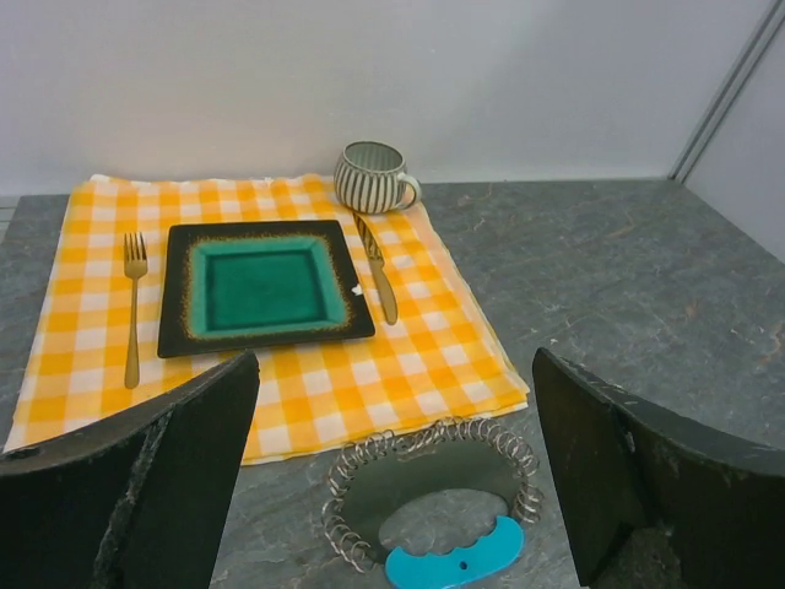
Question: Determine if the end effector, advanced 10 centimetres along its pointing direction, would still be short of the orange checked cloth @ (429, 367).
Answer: yes

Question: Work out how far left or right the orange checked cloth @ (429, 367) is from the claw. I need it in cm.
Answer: Laterally, the orange checked cloth @ (429, 367) lies away from the gripper tips by 3.4 centimetres right.

